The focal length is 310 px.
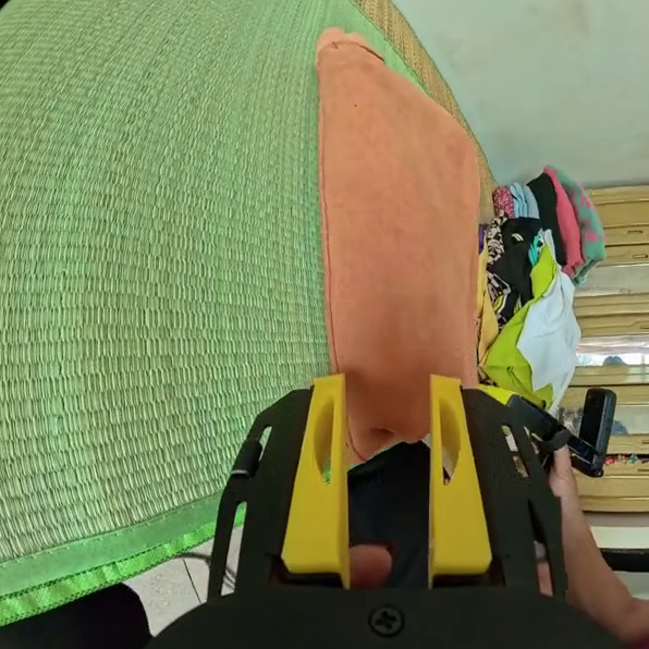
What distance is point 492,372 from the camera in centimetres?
73.8

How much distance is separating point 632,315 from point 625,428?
2.559 feet

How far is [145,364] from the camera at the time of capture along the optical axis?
0.19 metres

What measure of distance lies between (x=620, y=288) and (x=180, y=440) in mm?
2359

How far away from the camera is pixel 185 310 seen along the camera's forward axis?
21.9 centimetres

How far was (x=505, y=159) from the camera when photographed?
5.089 feet

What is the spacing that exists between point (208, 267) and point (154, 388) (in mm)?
101

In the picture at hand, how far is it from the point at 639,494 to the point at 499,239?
2.02 meters

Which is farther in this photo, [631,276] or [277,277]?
[631,276]

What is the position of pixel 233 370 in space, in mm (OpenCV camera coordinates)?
(-73, 34, 238)

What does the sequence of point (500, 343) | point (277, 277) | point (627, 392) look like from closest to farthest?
point (277, 277) → point (500, 343) → point (627, 392)

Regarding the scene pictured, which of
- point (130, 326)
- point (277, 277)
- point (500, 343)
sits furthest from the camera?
point (500, 343)

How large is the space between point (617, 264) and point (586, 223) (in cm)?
65.2

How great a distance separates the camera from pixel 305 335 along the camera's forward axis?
299mm

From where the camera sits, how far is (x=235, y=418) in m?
0.23

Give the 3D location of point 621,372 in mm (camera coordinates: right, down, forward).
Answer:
(1921, 216, 1351)

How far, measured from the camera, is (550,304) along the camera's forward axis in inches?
28.59

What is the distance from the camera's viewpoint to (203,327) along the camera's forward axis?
22.7 centimetres

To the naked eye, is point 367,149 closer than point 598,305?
Yes

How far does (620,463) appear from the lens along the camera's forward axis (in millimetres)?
1216

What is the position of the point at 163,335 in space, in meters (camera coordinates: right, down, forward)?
(-0.113, 0.004, 0.203)

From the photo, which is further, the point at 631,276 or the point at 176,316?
the point at 631,276

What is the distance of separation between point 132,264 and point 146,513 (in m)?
0.16
